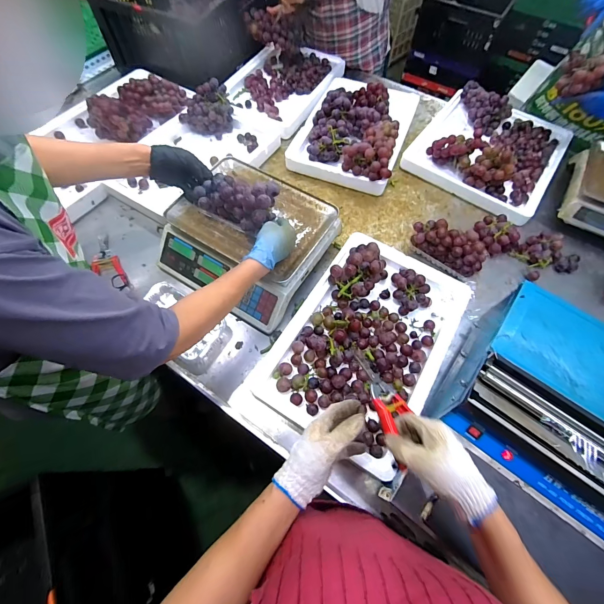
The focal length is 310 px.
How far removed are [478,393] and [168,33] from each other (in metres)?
1.336

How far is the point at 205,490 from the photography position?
127.6cm

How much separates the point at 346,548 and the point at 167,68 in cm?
137.2

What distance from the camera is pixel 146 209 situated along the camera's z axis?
85.4 centimetres

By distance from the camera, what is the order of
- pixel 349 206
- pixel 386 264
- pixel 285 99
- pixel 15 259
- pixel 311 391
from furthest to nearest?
pixel 285 99, pixel 349 206, pixel 386 264, pixel 311 391, pixel 15 259

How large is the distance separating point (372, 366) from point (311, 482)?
0.974 ft

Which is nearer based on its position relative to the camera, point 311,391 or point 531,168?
point 311,391

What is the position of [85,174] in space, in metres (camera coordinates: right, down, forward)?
(-0.391, -0.232, 0.568)

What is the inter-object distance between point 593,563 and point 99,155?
3.316 ft

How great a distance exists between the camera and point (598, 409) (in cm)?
46.9

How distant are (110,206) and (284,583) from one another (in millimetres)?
919

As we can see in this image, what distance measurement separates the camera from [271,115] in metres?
1.046

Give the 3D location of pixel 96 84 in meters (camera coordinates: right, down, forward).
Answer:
(-0.781, -0.830, 1.188)

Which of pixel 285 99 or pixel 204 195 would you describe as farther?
pixel 285 99

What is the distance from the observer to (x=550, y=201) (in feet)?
2.883

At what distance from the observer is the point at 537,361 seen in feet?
1.659

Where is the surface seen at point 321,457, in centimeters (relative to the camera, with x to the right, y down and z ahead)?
(2.5, 19.2, 39.2)

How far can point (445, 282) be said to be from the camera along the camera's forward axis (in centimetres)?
71.0

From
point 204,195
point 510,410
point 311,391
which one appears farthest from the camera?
point 204,195

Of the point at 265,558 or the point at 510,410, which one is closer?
the point at 265,558

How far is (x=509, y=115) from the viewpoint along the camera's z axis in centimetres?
103.2

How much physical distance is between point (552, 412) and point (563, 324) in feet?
0.516

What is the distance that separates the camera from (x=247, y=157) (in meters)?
0.937
